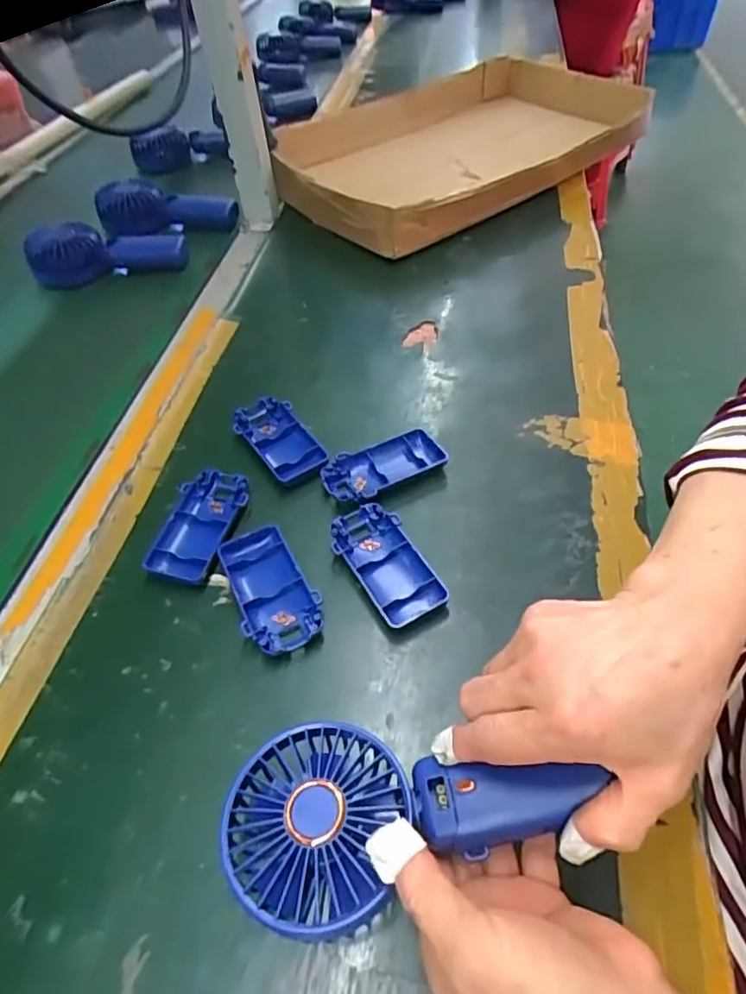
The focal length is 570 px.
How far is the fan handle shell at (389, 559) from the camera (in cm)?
39.0
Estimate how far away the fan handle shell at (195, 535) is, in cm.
41.3
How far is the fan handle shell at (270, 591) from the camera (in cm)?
37.9
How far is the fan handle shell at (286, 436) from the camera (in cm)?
46.4
